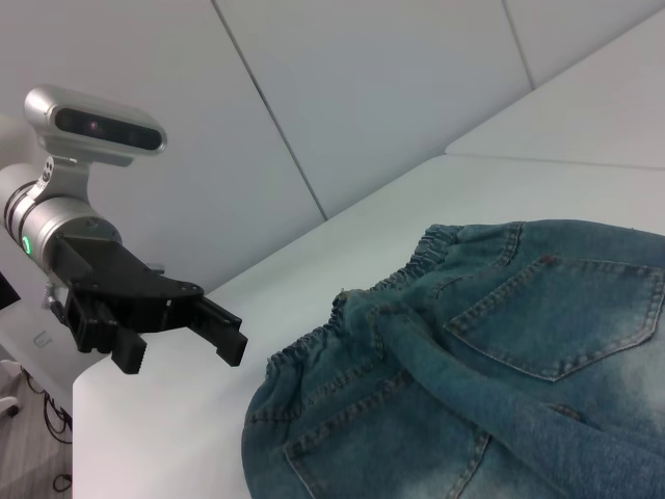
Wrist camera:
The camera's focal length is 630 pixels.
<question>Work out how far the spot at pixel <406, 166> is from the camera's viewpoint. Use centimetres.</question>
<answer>92.6</answer>
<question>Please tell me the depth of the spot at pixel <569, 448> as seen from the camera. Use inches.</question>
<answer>11.9</answer>
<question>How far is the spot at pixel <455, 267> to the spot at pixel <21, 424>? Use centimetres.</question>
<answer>249.2</answer>
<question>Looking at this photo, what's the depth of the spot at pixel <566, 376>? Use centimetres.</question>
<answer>39.0</answer>
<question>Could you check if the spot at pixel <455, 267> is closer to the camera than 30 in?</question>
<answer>Yes</answer>
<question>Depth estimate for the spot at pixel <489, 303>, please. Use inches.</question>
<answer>19.2</answer>
